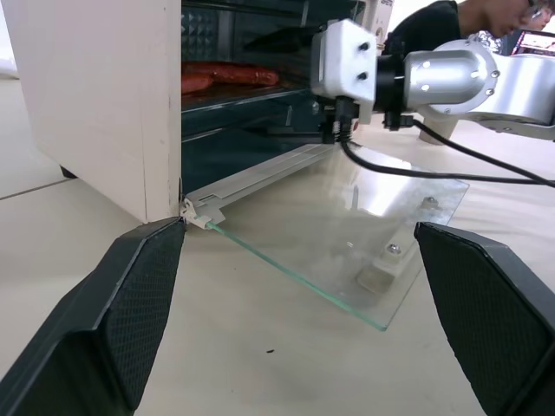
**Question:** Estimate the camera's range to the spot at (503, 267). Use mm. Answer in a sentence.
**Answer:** The spot at (503, 267) is at a depth of 68 mm.

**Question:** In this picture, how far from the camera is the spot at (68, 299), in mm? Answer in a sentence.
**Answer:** The estimated depth of the spot at (68, 299) from the camera is 60 mm.

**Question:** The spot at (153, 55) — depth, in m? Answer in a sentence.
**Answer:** The spot at (153, 55) is at a depth of 0.168 m.

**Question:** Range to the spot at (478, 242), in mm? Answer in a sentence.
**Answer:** The spot at (478, 242) appears at a camera distance of 76 mm.

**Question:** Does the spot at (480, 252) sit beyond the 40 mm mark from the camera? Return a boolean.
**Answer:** true

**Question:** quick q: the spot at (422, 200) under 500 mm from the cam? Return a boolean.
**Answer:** true

